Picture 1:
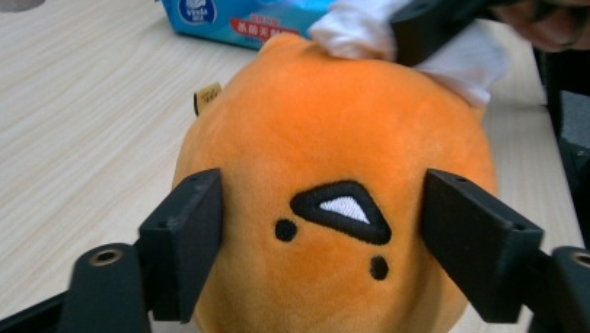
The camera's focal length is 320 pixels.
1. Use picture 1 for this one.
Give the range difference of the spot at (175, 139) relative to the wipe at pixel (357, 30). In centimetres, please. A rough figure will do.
11 cm.
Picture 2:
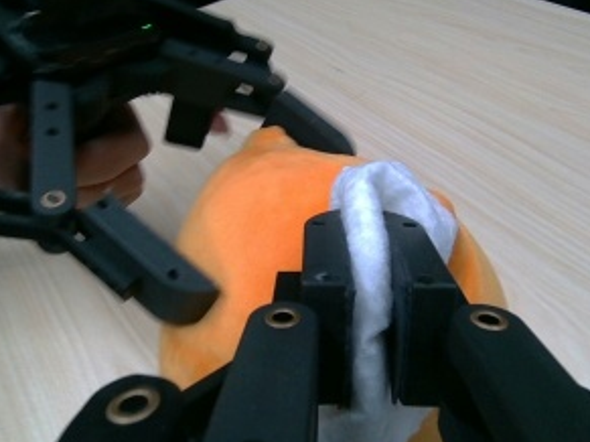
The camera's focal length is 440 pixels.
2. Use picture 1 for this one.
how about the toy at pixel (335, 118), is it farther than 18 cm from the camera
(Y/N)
N.
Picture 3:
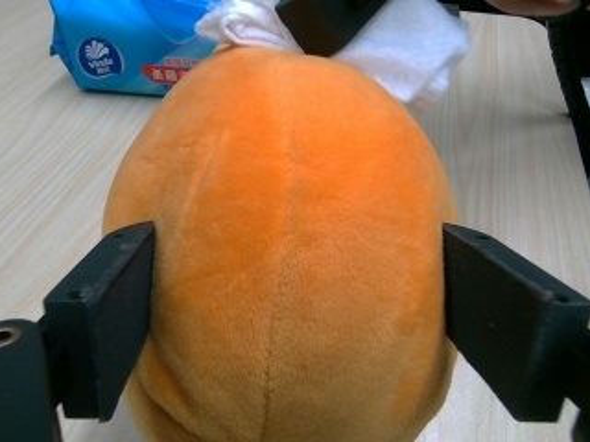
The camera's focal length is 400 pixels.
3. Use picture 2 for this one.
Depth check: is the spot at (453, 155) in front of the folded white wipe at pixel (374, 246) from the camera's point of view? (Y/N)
N.
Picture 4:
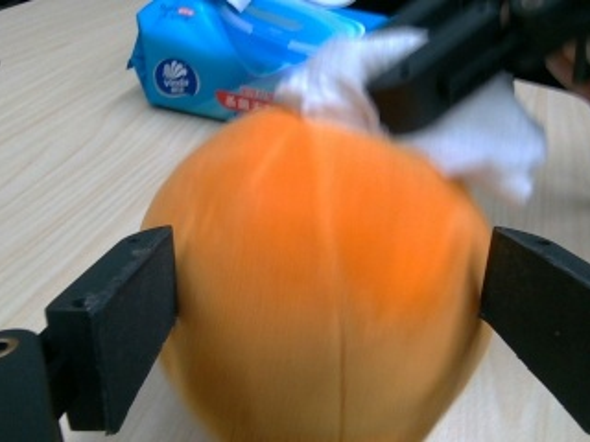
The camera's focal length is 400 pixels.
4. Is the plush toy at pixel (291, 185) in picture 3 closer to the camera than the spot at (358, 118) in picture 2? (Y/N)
Y.
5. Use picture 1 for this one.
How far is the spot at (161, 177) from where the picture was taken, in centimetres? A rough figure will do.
19 cm.
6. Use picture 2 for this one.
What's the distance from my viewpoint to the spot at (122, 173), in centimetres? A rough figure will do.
19 cm.
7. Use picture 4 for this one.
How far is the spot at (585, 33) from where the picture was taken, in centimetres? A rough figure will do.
11 cm.
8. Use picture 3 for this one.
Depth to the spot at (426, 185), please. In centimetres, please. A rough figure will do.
9 cm.
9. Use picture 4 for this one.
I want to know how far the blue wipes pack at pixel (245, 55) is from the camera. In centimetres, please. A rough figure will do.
26 cm.
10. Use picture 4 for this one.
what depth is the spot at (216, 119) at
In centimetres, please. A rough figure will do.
30 cm.
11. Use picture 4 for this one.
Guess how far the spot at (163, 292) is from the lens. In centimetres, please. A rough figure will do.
9 cm.
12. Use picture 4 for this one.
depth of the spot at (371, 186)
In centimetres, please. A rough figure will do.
10 cm.
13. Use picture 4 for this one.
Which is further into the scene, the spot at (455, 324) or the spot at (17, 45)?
The spot at (17, 45).
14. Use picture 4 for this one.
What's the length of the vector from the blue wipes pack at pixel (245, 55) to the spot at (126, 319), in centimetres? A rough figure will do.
23 cm.
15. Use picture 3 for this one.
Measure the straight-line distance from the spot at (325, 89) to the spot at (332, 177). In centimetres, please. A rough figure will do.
2 cm.
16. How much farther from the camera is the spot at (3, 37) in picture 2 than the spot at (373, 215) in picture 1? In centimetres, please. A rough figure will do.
6 cm.
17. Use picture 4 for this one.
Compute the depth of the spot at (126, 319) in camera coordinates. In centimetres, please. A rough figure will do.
7 cm.
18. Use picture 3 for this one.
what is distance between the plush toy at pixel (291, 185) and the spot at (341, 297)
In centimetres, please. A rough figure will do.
2 cm.
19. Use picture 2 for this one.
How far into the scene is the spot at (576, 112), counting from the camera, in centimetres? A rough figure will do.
33 cm.
